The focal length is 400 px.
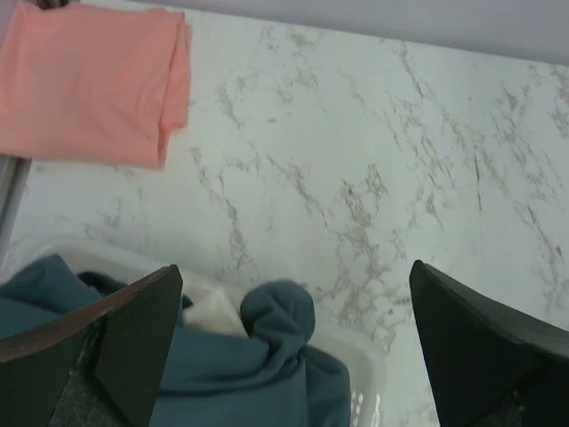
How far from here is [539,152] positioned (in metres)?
0.583

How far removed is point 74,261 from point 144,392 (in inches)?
11.60

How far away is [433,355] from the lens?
0.123 m

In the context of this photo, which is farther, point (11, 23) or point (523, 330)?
point (11, 23)

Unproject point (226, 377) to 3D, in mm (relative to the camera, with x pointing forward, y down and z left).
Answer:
(287, 118, 41)

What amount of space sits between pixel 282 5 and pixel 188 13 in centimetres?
13.9

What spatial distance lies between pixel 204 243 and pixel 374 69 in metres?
0.359

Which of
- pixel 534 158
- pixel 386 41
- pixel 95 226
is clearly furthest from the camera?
pixel 386 41

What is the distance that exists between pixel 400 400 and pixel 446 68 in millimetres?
484

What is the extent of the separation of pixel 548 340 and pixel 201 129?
51.1 cm

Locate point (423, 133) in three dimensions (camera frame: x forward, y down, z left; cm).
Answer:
(57.4, -11.5, -19.9)

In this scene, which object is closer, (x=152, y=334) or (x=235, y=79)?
(x=152, y=334)

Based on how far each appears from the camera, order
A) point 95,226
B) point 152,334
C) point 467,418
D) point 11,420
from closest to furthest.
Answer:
point 11,420, point 467,418, point 152,334, point 95,226

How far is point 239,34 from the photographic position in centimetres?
59.9

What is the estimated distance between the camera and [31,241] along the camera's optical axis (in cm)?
47.3

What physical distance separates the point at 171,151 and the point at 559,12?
0.573m

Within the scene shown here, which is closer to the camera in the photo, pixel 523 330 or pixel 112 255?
pixel 523 330

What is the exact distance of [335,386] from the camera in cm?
35.8

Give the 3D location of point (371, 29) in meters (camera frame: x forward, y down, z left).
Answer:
(0.616, -0.281, -0.134)

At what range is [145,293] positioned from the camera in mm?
117

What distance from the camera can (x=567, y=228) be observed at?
0.545 meters

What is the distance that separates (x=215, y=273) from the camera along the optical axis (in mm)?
480

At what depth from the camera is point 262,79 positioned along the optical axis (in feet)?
1.892
